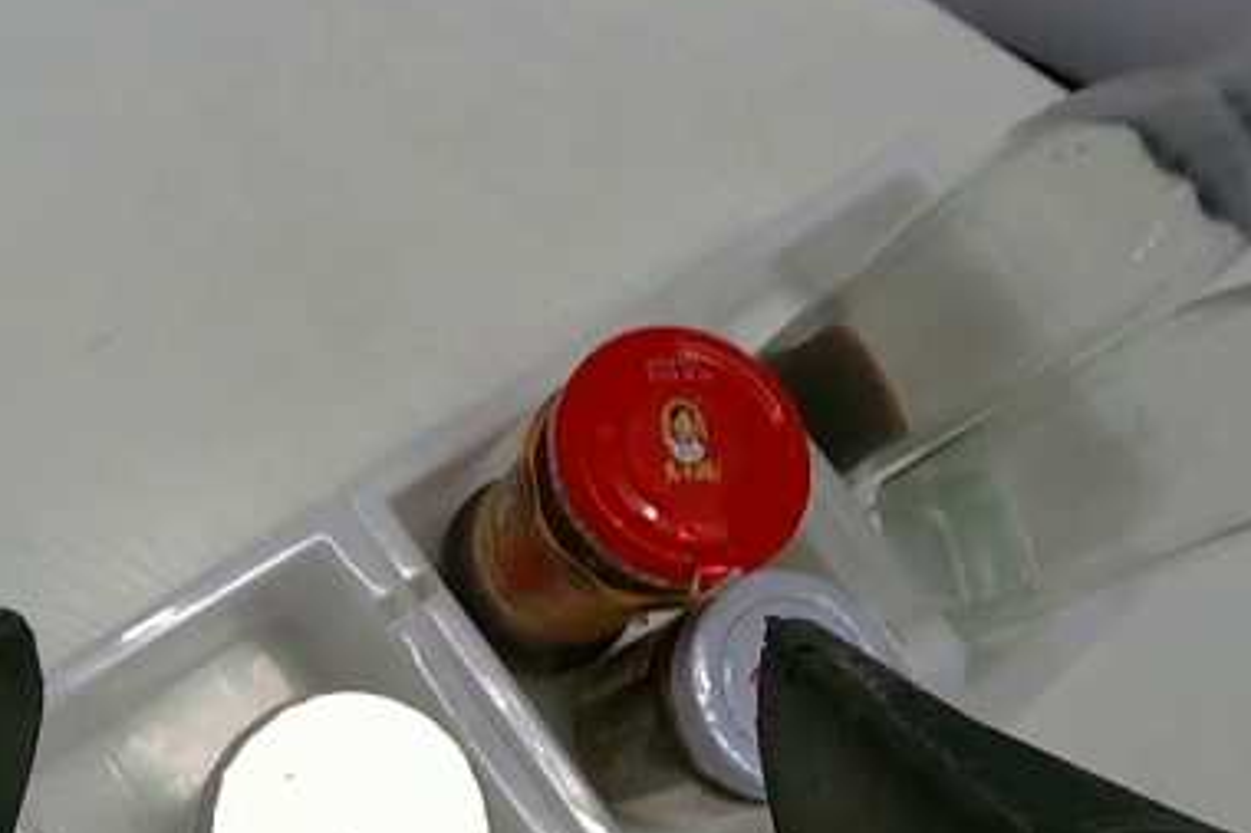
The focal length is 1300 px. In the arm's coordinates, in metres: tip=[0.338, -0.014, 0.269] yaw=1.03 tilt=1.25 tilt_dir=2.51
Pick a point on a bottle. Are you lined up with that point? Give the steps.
Bottle: pixel (1134, 189)
Going straight down, the gripper lands at: (261, 773)
Gap right in the image ≈ 0.184 m
Gap up in the image ≈ 0.131 m
Image right, in the arm's axes = (cos(yaw), sin(yaw)) = (cos(1.03), sin(1.03)) = (0.515, 0.857)
Image up, in the arm's axes = (-sin(yaw), cos(yaw)) = (-0.857, 0.515)
Move = gap right × image right + gap up × image up = 0.184 × (0.515, 0.857) + 0.131 × (-0.857, 0.515) = (-0.018, 0.225) m
Goal = tip + move = (0.338, -0.014) + (-0.018, 0.225) = (0.320, 0.211) m
Length of the move = √((-0.018)² + 0.225²) = 0.226 m
Lined up (within 0.02 m)? 0.226 ≥ 0.02, so no
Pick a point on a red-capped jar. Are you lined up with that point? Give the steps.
Red-capped jar: pixel (656, 482)
Going straight down, the gripper lands at: (261, 773)
Gap right in the image ≈ 0.089 m
Gap up in the image ≈ 0.072 m
Image right, in the arm's axes = (cos(yaw), sin(yaw)) = (cos(1.03), sin(1.03)) = (0.515, 0.857)
Image up, in the arm's axes = (-sin(yaw), cos(yaw)) = (-0.857, 0.515)
Move = gap right × image right + gap up × image up = 0.089 × (0.515, 0.857) + 0.072 × (-0.857, 0.515) = (-0.016, 0.113) m
Goal = tip + move = (0.338, -0.014) + (-0.016, 0.113) = (0.322, 0.099) m
Length of the move = √((-0.016)² + 0.113²) = 0.114 m
Lined up (within 0.02 m)? 0.114 ≥ 0.02, so no
